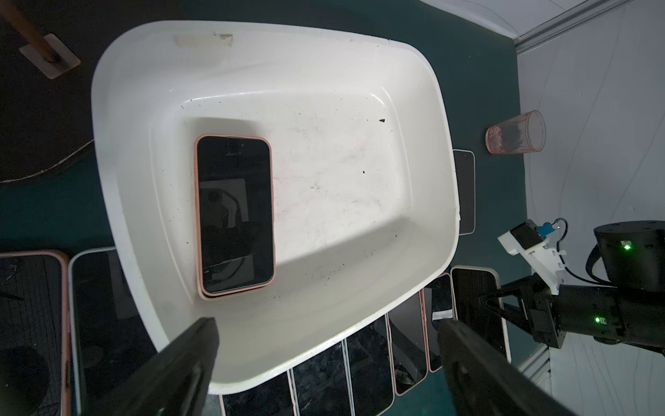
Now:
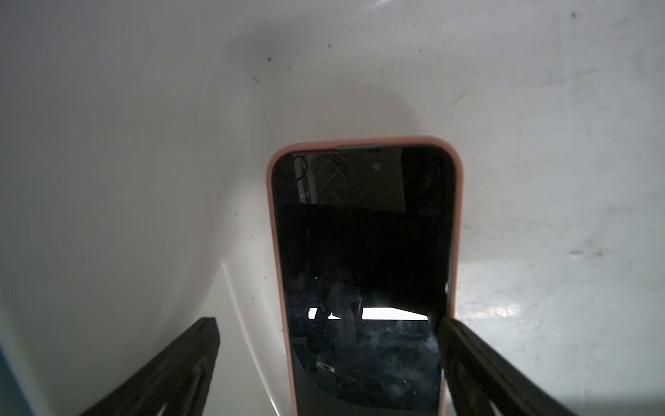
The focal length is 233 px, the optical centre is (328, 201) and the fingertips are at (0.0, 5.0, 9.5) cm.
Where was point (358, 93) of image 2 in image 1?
[233, 120]
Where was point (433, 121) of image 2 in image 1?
[262, 135]
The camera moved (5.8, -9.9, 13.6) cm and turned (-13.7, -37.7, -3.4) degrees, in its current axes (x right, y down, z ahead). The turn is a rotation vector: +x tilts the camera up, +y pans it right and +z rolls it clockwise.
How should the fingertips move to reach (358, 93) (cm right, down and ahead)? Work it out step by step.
Match in image 1: (233, 120)
Lens distortion: small
With the camera's turn undone = (233, 120) rotated by (13.7, 37.7, 3.4) degrees = (399, 52)
Parallax in x = 399 - 358 = 41 px
Pixels from centre = 399 - 328 = 71 px
Depth = (focal length * move right - pixels from centre * move ahead) / parallax = (233 * 5.8 - 71 * 13.6) / 41 = (1351.4 - 965.6) / 41 = 385.8 / 41 = 9.4 cm
Right of the camera ≈ 1.2 cm
Down from the camera ≈ -4.1 cm
Offset = (right, down, depth) - fingertips = (1.2, -4.1, 9.4) - (0.0, 5.0, 9.5) = (1.2, -9.1, -0.1) cm
If I closed now, would that point be between the fingertips? no
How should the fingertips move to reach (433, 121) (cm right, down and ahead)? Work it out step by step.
Match in image 1: (262, 135)
Lens distortion: small, but non-square pixels can throw off triangulation
Depth ≈ 9.7 cm
Right of the camera ≈ 4.4 cm
Down from the camera ≈ -3.1 cm
Offset = (right, down, depth) - fingertips = (4.4, -3.1, 9.7) - (0.0, 5.0, 9.5) = (4.4, -8.1, 0.2) cm
If I closed now, would that point be between the fingertips? no
